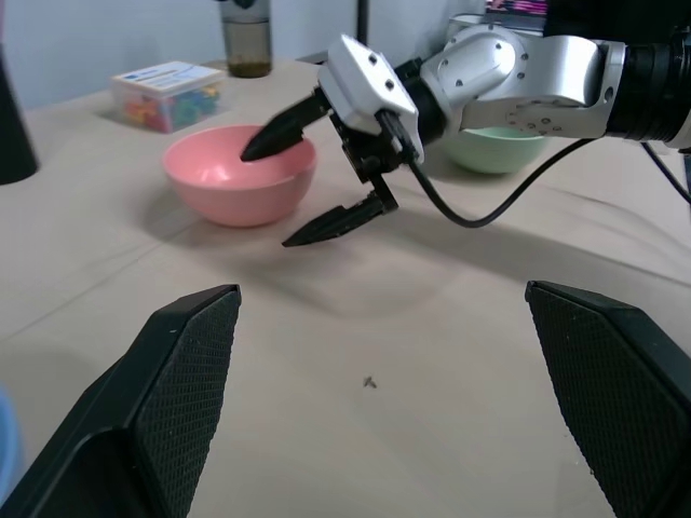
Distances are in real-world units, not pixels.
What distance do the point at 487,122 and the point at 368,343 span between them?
0.570 feet

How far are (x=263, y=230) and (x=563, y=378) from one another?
307 millimetres

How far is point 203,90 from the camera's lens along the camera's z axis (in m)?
0.570

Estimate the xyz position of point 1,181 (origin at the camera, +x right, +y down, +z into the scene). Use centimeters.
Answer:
(-35.0, -8.0, 42.7)

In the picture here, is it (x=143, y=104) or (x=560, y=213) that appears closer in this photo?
(x=560, y=213)

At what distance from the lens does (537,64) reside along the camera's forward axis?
268mm

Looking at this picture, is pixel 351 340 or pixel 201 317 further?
pixel 351 340

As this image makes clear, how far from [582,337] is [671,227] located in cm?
40.5

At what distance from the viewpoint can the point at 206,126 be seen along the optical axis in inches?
22.15

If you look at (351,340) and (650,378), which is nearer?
(650,378)

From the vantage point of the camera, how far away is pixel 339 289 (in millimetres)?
308

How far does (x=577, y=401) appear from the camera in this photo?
0.081 metres

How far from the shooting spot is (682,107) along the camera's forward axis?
253mm

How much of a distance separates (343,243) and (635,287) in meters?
0.227

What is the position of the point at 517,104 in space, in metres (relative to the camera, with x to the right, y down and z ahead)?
(0.112, -0.102, 0.275)

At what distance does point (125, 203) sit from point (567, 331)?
1.354 feet

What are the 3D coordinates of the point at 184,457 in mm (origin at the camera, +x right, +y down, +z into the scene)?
(-26, 32, 68)

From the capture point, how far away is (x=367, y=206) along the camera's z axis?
0.928ft

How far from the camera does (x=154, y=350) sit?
0.067 meters

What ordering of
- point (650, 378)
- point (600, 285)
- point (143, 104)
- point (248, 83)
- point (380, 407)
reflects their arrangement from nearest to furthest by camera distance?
1. point (650, 378)
2. point (380, 407)
3. point (600, 285)
4. point (143, 104)
5. point (248, 83)

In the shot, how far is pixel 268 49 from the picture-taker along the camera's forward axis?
2.451 feet

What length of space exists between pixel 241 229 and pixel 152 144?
9.41 inches

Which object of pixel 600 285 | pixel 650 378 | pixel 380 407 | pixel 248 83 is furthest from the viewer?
pixel 248 83
